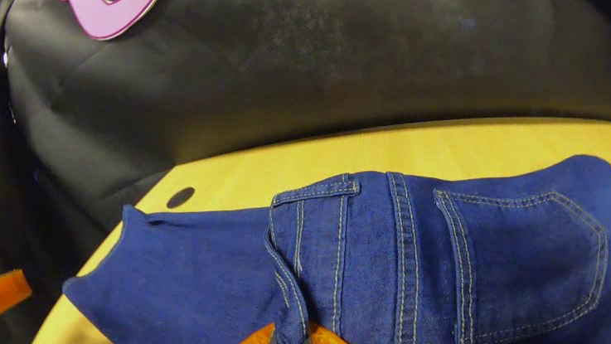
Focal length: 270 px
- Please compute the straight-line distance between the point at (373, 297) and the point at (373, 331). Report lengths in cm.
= 1.8
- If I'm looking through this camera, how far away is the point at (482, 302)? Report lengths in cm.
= 9.0
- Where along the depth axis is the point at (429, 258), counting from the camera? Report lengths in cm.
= 11.2
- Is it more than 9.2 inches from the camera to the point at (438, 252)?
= no
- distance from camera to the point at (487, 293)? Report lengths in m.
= 0.092
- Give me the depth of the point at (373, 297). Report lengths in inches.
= 4.1
